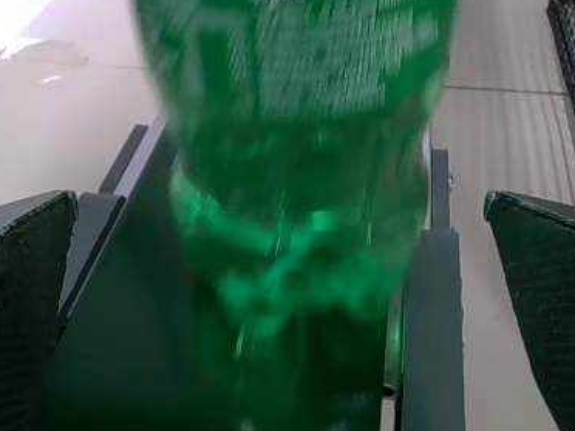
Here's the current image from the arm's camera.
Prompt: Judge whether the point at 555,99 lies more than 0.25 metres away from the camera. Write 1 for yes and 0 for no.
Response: 1

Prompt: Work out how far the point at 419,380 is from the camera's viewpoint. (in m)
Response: 0.13 metres

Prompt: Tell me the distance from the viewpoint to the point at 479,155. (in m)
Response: 0.30 metres

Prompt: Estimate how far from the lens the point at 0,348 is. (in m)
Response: 0.07 metres

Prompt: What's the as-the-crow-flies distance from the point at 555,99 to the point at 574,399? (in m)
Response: 0.28 metres

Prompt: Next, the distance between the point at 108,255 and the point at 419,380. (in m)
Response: 0.09 metres

